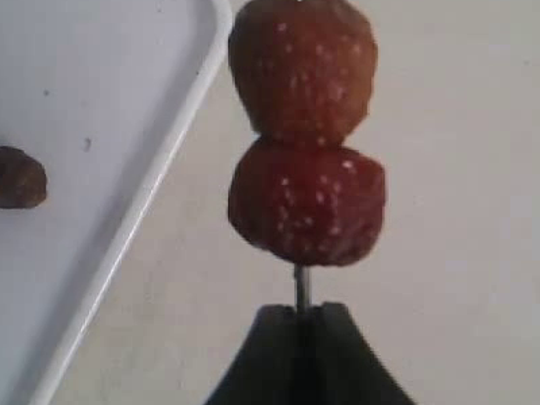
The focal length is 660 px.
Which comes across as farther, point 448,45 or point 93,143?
point 93,143

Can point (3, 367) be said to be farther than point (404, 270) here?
Yes

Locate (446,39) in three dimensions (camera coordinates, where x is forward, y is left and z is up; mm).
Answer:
(253, -68, 63)

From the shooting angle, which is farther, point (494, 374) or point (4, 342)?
point (4, 342)

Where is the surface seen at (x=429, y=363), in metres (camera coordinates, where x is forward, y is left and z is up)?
(0.231, -0.055, -0.055)

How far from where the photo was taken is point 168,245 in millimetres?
265

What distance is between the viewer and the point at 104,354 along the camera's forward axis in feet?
0.863

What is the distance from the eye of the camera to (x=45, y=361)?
0.265 m

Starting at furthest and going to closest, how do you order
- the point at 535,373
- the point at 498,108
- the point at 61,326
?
the point at 61,326, the point at 498,108, the point at 535,373

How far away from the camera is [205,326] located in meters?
0.255

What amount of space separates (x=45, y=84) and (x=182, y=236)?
3.79 inches

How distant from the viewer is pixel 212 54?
268mm

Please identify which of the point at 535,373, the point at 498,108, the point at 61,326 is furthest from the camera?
the point at 61,326

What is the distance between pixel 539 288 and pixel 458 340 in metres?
0.033

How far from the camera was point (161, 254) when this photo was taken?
26.5 centimetres

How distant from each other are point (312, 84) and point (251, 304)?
6.53 inches

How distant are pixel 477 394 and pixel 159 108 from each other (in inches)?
6.42

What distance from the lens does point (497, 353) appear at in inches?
8.89

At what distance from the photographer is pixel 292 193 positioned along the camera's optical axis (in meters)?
0.097

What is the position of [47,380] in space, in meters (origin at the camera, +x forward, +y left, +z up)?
(0.259, 0.083, -0.067)

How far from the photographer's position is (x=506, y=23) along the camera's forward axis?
9.75 inches

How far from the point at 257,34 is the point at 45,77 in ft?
0.723

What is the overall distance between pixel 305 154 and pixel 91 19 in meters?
0.227
